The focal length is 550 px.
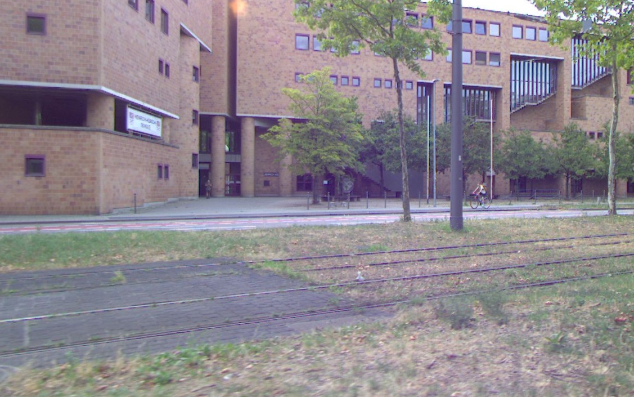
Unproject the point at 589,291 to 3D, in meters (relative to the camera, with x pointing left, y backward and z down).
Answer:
(-3.33, -6.49, 1.10)

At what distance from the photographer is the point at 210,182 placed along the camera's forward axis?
5513cm

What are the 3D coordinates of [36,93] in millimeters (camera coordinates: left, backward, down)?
(15602, -32789, -5715)

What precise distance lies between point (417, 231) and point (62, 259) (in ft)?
27.6

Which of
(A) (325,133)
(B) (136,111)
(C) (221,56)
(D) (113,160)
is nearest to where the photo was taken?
(D) (113,160)

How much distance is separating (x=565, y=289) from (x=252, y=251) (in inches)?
248

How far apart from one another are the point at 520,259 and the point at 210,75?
48.4 m

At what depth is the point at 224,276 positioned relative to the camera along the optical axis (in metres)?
8.52

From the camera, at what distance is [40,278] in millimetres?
8635

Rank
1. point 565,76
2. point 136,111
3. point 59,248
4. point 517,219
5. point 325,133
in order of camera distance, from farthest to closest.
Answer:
point 565,76 > point 325,133 > point 136,111 > point 517,219 > point 59,248

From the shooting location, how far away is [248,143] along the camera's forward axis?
55635 mm

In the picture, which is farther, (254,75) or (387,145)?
(254,75)

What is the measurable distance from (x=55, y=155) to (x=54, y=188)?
1.54m

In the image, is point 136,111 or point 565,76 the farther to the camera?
point 565,76

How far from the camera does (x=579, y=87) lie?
222 feet

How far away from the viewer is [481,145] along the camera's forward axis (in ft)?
153

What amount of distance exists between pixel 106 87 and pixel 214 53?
1007 inches

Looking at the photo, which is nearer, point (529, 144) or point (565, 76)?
point (529, 144)

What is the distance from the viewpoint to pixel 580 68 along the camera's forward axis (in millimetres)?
64963

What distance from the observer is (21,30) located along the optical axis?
92.3 feet

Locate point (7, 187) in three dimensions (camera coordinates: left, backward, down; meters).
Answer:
(14.66, -28.21, -0.54)

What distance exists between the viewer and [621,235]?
1421 cm

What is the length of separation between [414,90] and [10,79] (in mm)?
40145
